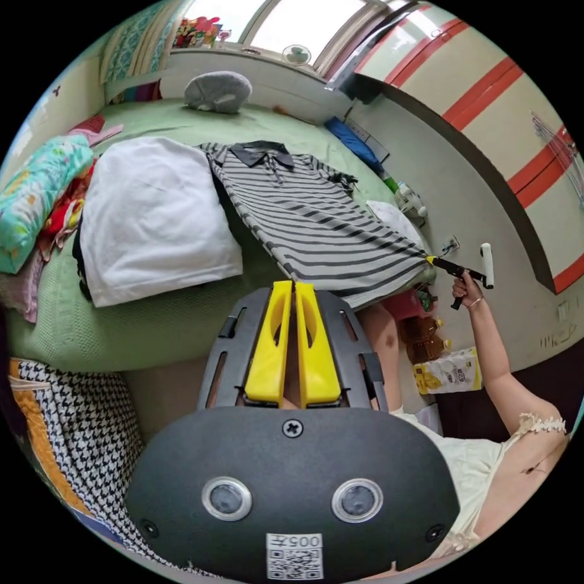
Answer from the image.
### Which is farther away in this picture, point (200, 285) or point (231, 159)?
point (231, 159)

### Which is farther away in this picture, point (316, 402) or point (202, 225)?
point (202, 225)

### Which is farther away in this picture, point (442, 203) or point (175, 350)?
point (442, 203)

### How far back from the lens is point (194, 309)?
~32.1 centimetres

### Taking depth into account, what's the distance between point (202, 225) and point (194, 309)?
~16.0 centimetres

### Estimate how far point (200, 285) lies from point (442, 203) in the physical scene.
~156.4 centimetres

